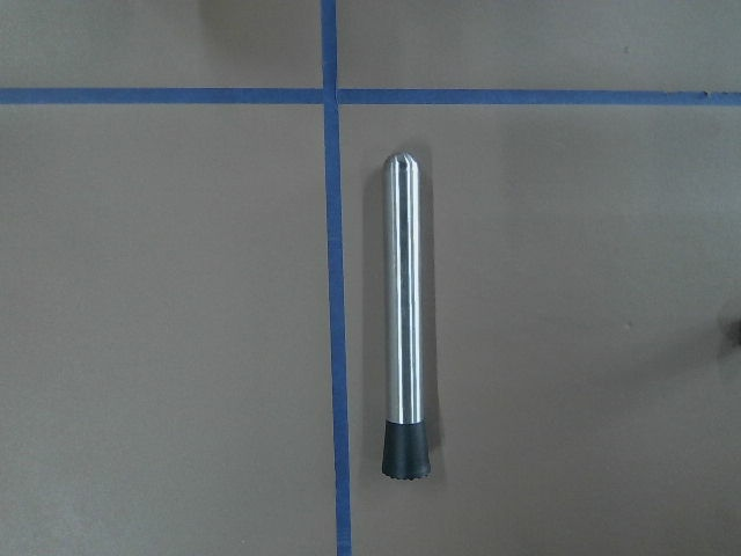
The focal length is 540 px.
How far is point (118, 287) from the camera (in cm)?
34.4
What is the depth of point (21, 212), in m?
0.34
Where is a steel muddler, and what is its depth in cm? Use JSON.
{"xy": [403, 336], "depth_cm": 34.8}
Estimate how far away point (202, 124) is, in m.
0.34
